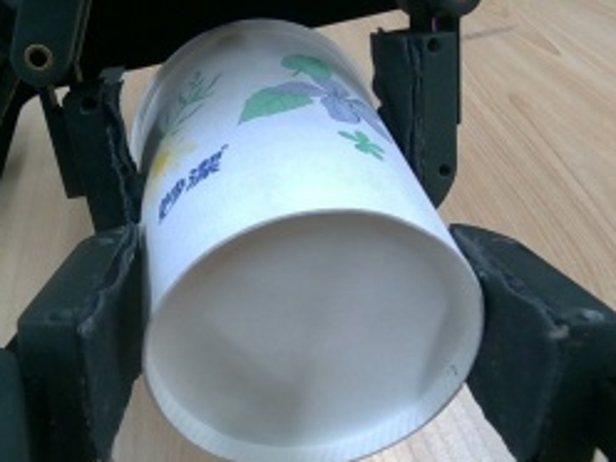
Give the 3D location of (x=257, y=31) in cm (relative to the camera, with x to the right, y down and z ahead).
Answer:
(-1.1, -4.4, 11.9)

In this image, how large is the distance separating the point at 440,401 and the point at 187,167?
5.5 cm

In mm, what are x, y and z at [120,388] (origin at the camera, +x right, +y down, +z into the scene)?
(-27, 23, 76)

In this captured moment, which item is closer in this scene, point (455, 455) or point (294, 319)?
point (294, 319)

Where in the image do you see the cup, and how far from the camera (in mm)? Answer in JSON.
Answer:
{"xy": [284, 224], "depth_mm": 71}

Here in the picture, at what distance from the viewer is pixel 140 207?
10.9 cm

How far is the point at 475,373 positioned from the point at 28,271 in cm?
27.4

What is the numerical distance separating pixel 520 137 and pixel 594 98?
0.065 metres

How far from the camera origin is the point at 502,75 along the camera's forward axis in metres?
0.388

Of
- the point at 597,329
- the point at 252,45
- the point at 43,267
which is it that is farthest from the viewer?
the point at 43,267

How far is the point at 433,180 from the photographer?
5.20 inches

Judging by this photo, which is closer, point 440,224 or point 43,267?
point 440,224

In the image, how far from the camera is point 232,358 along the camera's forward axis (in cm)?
8.0

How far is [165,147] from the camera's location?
0.320ft

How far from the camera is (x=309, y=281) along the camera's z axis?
0.251 ft

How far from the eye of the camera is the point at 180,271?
7.2cm

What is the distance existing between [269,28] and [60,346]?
0.085 meters

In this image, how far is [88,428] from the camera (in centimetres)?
6.7
